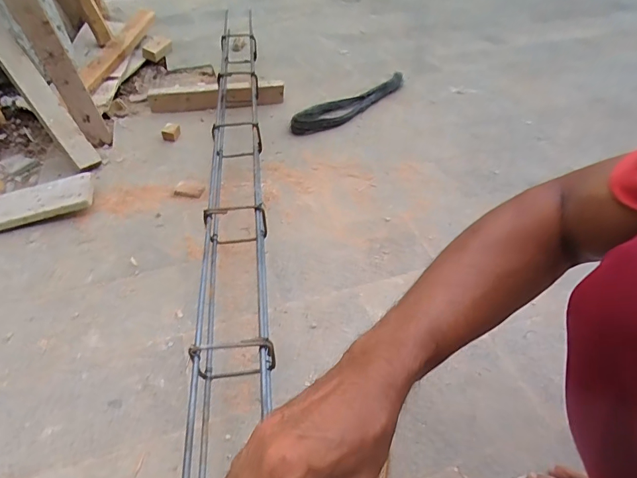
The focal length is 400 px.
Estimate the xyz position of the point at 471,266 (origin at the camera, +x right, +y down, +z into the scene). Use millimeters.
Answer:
(122, 22, 322)

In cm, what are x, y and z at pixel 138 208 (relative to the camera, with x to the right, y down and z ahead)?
(-37.8, -6.3, 84.6)

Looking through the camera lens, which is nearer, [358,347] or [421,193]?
[358,347]

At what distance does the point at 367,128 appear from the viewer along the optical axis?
1.074 m

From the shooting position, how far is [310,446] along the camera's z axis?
0.775 ft

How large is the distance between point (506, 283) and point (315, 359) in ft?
1.169

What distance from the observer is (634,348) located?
0.682ft

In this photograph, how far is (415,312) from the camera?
303mm

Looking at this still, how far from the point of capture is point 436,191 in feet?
2.916

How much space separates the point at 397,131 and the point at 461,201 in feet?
0.930

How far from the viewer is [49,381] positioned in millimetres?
591

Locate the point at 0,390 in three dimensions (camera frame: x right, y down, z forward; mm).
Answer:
(-455, 217, 578)

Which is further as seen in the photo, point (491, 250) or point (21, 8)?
point (21, 8)

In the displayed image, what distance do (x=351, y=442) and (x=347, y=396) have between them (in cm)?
2.8

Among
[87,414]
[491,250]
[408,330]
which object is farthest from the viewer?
[87,414]

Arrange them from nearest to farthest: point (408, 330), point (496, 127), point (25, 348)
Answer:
point (408, 330), point (25, 348), point (496, 127)

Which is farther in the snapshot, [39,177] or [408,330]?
[39,177]

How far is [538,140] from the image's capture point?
1.093 m

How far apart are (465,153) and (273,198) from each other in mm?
493

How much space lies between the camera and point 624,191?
25.7 centimetres

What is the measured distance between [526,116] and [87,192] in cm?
118.7

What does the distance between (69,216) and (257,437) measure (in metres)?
0.757

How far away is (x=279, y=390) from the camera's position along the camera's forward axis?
0.573m
